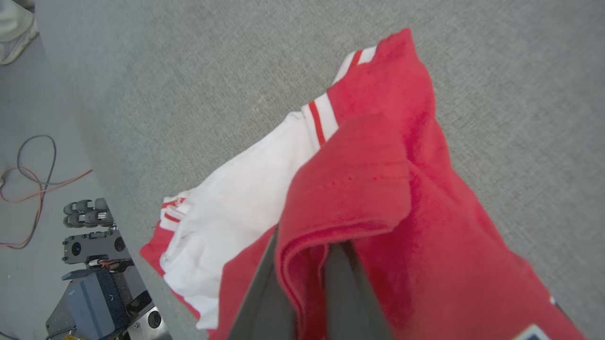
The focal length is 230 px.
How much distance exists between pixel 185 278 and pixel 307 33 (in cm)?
16.6

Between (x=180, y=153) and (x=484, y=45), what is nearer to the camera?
(x=484, y=45)

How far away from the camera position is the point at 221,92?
0.528 feet

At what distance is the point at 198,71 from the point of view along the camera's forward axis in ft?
0.554

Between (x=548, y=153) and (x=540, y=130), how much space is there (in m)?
0.012

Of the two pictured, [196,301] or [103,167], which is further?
[103,167]

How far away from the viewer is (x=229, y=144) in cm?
15.4

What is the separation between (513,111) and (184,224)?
0.188 meters

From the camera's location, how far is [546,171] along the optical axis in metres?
0.108

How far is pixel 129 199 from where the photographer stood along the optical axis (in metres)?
0.183

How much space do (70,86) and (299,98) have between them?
254 millimetres

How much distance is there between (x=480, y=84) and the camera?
0.120 m

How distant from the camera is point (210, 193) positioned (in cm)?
13.2

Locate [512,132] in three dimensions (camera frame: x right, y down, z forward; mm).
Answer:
(106, -18, 113)

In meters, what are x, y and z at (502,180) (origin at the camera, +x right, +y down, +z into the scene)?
(0.099, 0.006, 0.112)

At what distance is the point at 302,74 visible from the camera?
5.72 inches

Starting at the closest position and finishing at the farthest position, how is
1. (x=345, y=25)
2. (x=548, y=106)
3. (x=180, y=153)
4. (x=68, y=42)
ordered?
(x=548, y=106) < (x=345, y=25) < (x=180, y=153) < (x=68, y=42)

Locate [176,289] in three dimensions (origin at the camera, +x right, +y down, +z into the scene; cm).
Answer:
(-7.3, 7.1, 13.4)

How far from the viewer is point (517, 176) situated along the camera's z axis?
0.110m

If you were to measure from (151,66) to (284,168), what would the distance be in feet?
0.494

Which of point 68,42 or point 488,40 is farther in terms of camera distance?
point 68,42

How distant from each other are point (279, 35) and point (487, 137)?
13.6 cm

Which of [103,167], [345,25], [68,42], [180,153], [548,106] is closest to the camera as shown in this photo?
[548,106]
